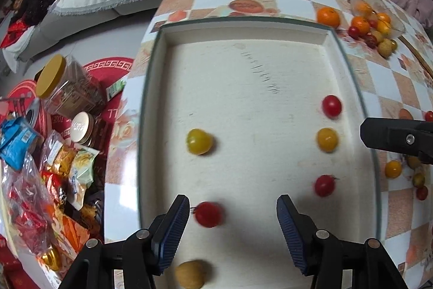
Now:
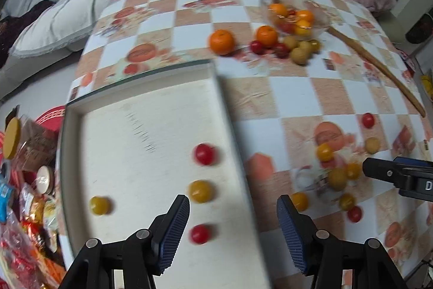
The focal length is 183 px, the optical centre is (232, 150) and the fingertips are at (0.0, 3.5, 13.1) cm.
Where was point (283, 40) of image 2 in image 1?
[372, 33]
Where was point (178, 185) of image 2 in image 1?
[305, 131]
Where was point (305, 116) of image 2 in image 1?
[392, 100]
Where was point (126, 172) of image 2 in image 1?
[242, 108]
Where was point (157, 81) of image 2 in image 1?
[275, 31]
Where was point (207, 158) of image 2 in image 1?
[335, 110]
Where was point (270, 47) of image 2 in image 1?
[362, 35]
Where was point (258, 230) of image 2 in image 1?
[376, 189]
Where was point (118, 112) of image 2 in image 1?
[230, 49]
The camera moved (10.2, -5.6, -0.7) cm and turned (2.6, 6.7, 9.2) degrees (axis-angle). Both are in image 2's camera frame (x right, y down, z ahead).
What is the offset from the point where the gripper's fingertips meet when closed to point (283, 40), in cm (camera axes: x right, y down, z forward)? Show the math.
In image 1: (372, 33)
Lens distortion: too large to triangulate
Depth ≈ 23.6 cm
Right of the camera ≈ 7.7 cm
Down from the camera ≈ -16.8 cm
From the fingertips = (right, down, depth) − fingertips = (7.7, -16.8, 23.6) − (0.0, 3.5, 13.1) = (7.7, -20.3, 10.5) cm
Between the fingers? no
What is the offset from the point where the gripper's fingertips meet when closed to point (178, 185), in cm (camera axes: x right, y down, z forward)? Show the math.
In image 1: (305, 131)
Lens distortion: small
Corrected for the turn = (305, 131) rotated by (-2.6, -6.7, -9.2) degrees = (278, 131)
Parallax in x = 278 − 178 = 100 px
Pixels from centre = 278 − 232 = 46 px
Depth = (focal length × move right − pixels from centre × move ahead) ÷ parallax = (183 × 10.2 − 46 × (-0.7)) ÷ 100 = (1866.6 − (-32.2)) ÷ 100 = 1898.8 ÷ 100 = 19.0 cm
Right of the camera ≈ -5.9 cm
Down from the camera ≈ 3.7 cm
From the fingertips = (right, down, depth) − fingertips = (-5.9, 3.7, 19.0) − (0.0, 3.5, 13.1) = (-5.9, 0.2, 5.9) cm
Between the fingers? no
